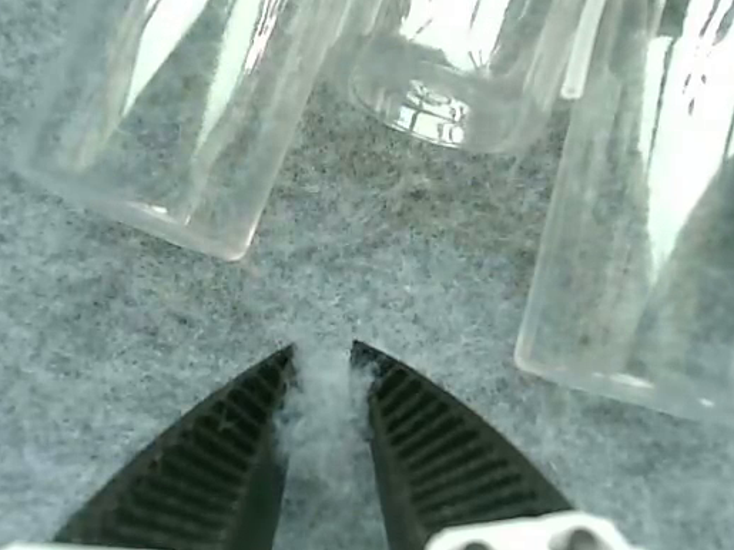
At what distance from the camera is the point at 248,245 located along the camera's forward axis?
0.134 metres

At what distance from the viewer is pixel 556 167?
137 millimetres

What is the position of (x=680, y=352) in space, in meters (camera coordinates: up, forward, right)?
(-0.016, 0.136, 0.065)

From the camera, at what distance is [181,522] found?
0.086 meters

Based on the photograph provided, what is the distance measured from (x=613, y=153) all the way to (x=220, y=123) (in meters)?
0.083

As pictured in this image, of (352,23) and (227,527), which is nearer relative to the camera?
(227,527)

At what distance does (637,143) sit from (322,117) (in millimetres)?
67

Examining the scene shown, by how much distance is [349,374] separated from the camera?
0.133 metres

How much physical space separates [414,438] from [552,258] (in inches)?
2.18

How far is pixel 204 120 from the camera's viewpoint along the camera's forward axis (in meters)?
0.135

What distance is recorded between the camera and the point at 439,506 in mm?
85

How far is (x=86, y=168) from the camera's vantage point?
133 millimetres

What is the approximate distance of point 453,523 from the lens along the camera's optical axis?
0.269 feet

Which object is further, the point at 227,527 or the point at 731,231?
the point at 731,231

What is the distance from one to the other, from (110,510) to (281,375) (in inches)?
1.61

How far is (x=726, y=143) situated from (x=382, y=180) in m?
0.073

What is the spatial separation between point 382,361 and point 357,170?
4.0cm

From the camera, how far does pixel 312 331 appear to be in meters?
0.133

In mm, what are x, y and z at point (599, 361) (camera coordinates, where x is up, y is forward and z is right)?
(-18, 135, 48)

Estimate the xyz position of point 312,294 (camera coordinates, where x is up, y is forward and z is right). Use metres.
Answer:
(-0.004, 0.134, -0.011)

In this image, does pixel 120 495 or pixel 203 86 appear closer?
pixel 120 495
